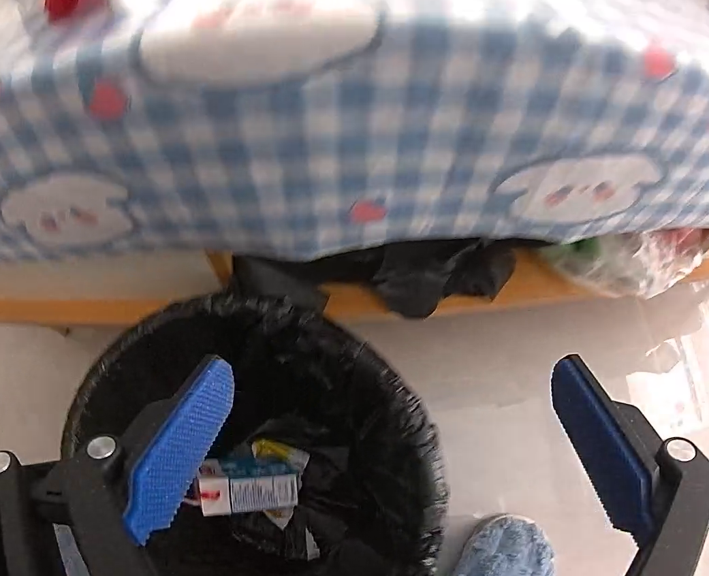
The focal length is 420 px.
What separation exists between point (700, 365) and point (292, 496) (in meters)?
0.661

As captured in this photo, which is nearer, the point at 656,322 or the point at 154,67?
the point at 154,67

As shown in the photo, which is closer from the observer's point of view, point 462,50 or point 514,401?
point 462,50

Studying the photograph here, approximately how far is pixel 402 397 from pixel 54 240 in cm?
26.6

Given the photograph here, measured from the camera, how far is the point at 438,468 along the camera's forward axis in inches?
9.70

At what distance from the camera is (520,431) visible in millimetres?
499

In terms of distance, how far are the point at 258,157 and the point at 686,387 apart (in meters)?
0.698

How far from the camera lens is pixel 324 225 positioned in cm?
24.8

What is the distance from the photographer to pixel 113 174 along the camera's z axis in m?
0.195

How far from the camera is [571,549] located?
0.415 meters

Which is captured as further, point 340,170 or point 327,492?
point 327,492

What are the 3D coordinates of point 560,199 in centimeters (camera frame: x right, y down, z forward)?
(13.0, -5.5, 23.8)

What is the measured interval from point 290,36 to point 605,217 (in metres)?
0.241

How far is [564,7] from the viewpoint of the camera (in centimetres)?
14.8

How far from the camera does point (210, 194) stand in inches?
8.52

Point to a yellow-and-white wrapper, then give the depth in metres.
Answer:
[277, 450], 0.472 metres

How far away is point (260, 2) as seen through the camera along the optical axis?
0.464 ft

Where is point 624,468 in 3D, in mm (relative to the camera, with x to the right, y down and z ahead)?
(52, 38, 66)
